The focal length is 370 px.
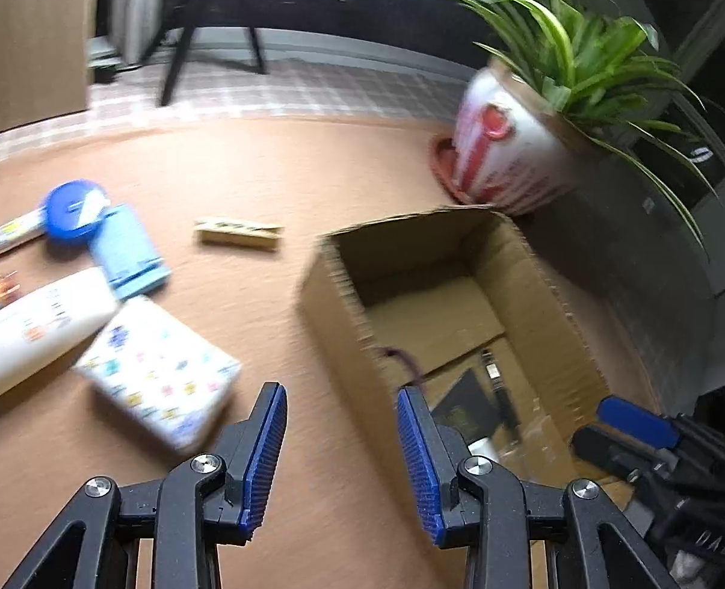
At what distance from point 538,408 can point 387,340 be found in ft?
0.493

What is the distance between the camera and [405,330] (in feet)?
0.865

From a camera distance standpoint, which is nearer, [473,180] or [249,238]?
[249,238]

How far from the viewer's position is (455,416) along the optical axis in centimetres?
24.6

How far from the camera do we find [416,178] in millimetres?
375

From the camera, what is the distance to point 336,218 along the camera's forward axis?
0.301 meters

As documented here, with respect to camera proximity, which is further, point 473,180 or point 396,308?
point 473,180

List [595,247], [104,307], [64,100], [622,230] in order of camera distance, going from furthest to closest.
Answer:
1. [622,230]
2. [595,247]
3. [64,100]
4. [104,307]

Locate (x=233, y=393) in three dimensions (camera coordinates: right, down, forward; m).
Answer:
(-0.074, 0.058, 0.201)

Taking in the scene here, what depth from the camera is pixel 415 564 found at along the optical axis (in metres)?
0.186

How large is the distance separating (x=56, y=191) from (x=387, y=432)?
0.269 metres

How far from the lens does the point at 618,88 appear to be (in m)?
0.231

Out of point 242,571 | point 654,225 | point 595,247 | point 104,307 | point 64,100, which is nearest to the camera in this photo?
point 242,571

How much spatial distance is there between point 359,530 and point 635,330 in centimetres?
48.5

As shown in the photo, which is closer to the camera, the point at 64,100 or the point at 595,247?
the point at 64,100

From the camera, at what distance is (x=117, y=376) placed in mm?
153

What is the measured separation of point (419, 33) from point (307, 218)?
497mm

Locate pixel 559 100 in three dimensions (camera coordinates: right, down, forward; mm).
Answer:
(175, -169, 261)

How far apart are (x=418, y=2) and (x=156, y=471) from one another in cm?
69.8

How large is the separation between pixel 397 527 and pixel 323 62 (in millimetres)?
551

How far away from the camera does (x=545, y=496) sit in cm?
6.9

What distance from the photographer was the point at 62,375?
160 millimetres

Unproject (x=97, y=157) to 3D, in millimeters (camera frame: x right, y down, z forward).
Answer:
(-221, -116, 237)
